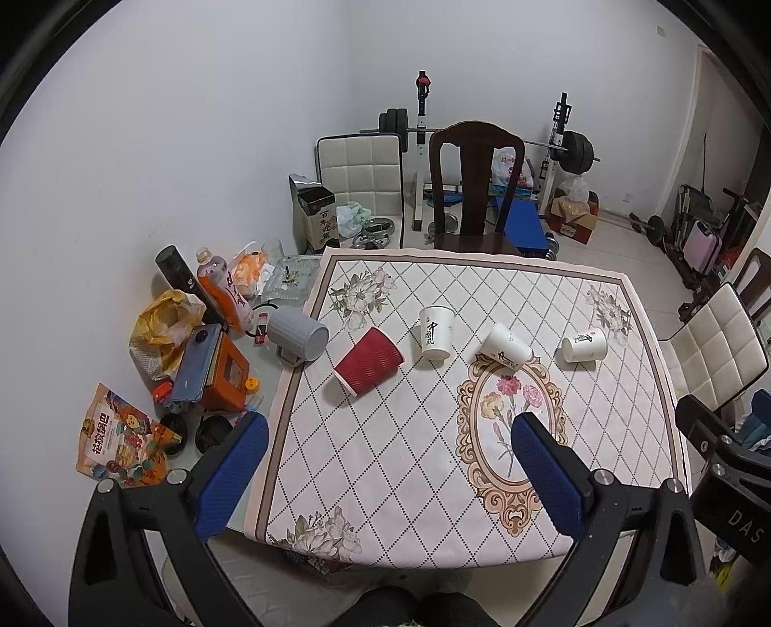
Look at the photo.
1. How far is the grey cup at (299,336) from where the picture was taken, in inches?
~20.5 inches
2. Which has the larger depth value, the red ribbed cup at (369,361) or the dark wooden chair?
The dark wooden chair
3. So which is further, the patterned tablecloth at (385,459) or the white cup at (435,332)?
The white cup
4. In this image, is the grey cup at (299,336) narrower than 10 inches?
Yes
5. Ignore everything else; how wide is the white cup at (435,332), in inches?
~2.4 inches
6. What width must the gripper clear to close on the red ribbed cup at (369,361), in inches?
~4.4 inches
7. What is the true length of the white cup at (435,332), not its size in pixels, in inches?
~4.2 inches
